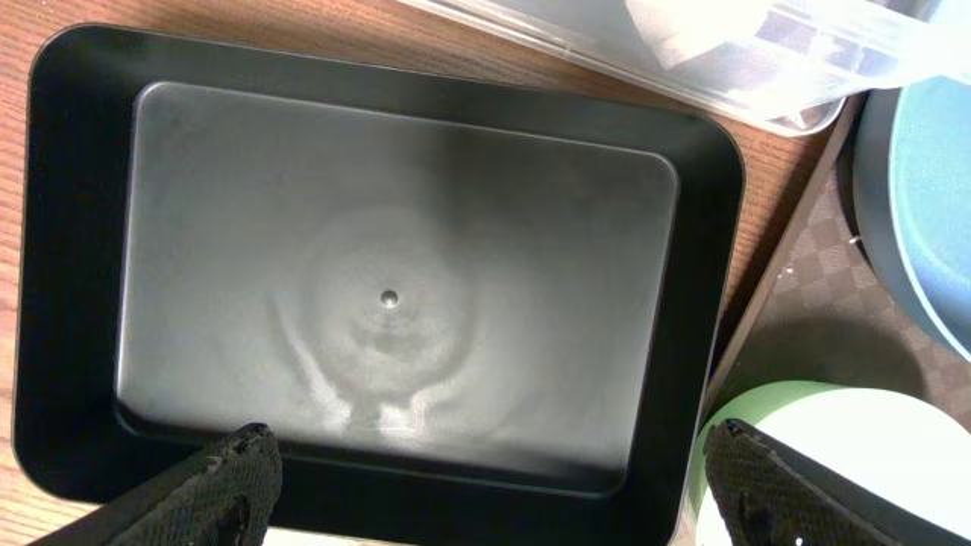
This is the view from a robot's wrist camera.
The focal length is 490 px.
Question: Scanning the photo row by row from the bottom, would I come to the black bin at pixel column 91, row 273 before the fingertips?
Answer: no

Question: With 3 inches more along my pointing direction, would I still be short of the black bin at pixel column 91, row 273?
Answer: yes

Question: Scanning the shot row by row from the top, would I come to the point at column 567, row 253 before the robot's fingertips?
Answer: yes

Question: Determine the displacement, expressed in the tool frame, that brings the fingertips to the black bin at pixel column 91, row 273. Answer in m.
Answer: left: 0.173 meters, then down: 0.021 meters, then forward: 0.120 meters

